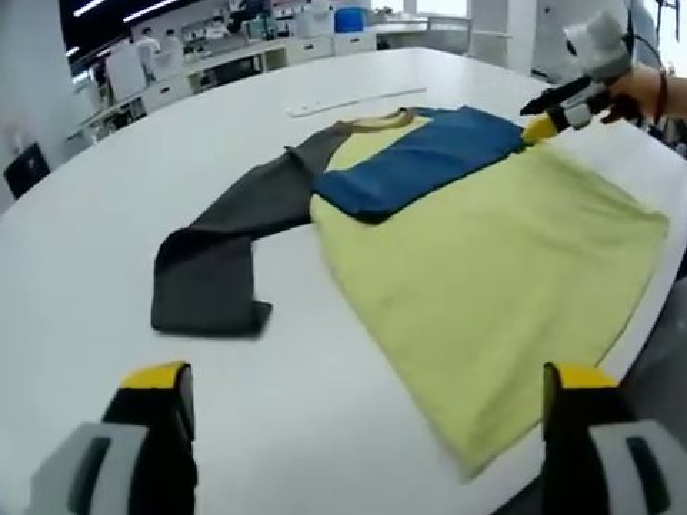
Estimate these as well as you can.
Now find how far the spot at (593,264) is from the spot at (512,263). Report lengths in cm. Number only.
8.6
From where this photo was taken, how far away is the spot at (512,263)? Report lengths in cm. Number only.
21.9
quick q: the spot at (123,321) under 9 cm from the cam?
No.
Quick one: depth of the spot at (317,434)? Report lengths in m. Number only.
0.155
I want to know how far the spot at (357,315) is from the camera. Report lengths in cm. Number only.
21.0
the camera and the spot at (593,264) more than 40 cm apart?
No.
